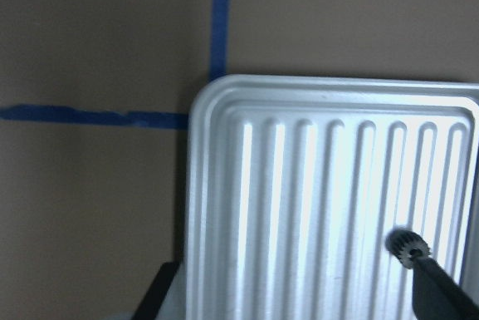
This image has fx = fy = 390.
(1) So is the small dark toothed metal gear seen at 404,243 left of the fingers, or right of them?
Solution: right
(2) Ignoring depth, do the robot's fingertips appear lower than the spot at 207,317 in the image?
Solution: no
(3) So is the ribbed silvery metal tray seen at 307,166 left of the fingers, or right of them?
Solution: right
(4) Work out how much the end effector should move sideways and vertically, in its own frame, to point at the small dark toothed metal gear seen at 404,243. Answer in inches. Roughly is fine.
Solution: 3 inches to the right, 1 inch down
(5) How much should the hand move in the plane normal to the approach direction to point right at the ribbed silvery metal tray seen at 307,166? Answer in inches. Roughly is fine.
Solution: 1 inch to the right / 1 inch up
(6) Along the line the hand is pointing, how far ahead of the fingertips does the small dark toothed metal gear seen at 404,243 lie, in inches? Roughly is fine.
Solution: 3 inches
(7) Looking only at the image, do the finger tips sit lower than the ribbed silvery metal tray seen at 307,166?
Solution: yes
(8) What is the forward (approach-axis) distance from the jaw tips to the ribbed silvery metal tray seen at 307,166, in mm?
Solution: 89 millimetres
